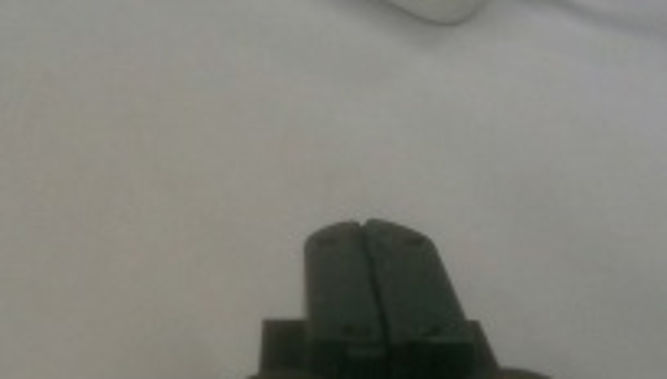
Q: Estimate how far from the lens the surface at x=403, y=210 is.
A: ~189 millimeters.
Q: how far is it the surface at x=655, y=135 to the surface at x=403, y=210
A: ~77 millimeters.
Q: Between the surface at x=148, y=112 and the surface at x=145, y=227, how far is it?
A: ~39 millimeters.
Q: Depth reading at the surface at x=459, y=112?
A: ~208 millimeters.
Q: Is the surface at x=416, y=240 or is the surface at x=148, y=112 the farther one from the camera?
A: The surface at x=148, y=112.
